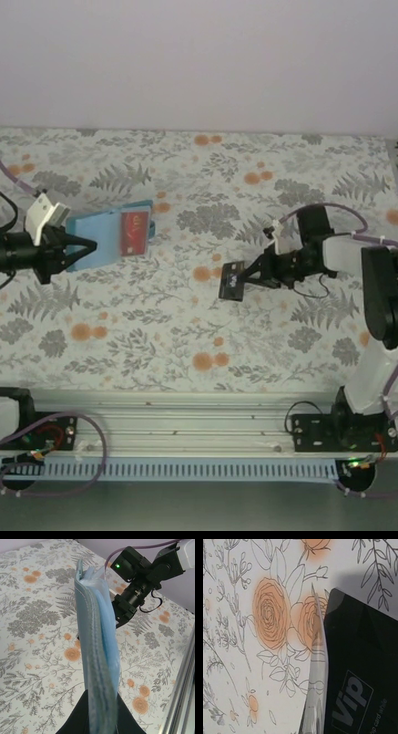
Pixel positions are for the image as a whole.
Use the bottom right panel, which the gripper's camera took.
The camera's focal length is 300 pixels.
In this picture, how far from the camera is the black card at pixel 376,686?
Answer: 10.5 cm
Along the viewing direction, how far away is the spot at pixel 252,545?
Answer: 17.2 cm
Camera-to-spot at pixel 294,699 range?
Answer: 15.5 cm
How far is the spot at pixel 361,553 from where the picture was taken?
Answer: 10.7 cm
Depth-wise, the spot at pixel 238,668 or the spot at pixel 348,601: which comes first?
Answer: the spot at pixel 348,601
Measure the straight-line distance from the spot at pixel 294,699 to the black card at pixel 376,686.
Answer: 6.1 cm
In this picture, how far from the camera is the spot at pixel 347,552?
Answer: 11.3 cm
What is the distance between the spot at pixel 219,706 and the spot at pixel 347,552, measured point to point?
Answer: 18.7 cm
